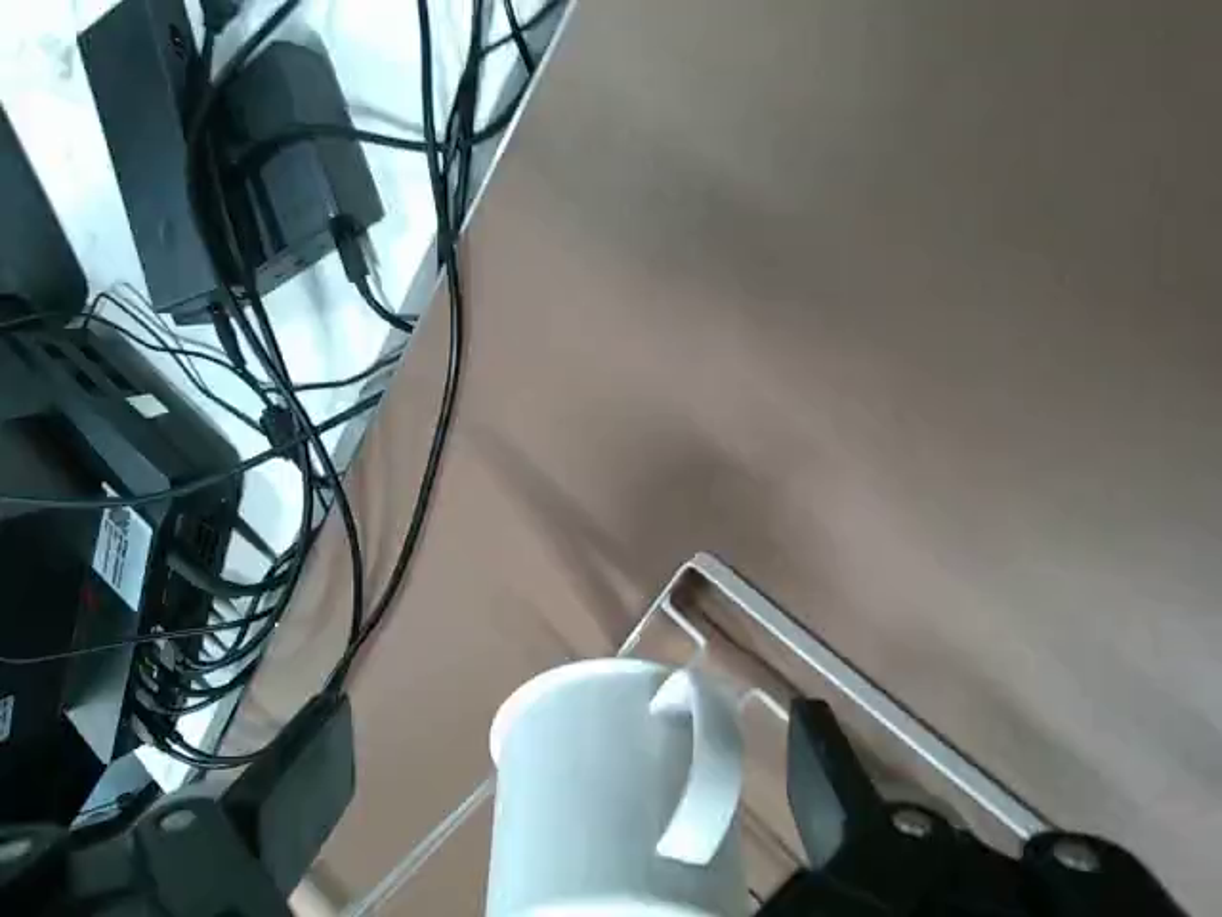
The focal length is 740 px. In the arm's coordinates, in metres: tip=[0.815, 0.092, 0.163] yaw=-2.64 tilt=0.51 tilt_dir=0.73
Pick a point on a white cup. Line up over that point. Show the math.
White cup: at (617, 753)
Going straight down, the gripper lands at: (797, 510)
Gap right in the image ≈ -0.007 m
Gap up in the image ≈ -0.032 m
Image right, in the arm's axes = (cos(yaw), sin(yaw)) = (cos(-2.64), sin(-2.64)) = (-0.877, -0.481)
Image up, in the arm's axes = (-sin(yaw), cos(yaw)) = (0.481, -0.877)
Move = gap right × image right + gap up × image up = -0.007 × (-0.877, -0.481) + (-0.032) × (0.481, -0.877) = (-0.009, 0.031) m
New position = tip + move = (0.815, 0.092) + (-0.009, 0.031) = (0.806, 0.123) m
Distance to move = √((-0.009)² + 0.031²) = 0.032 m
Lined up before the move (within 0.02 m)? 0.032 ≥ 0.02, so no
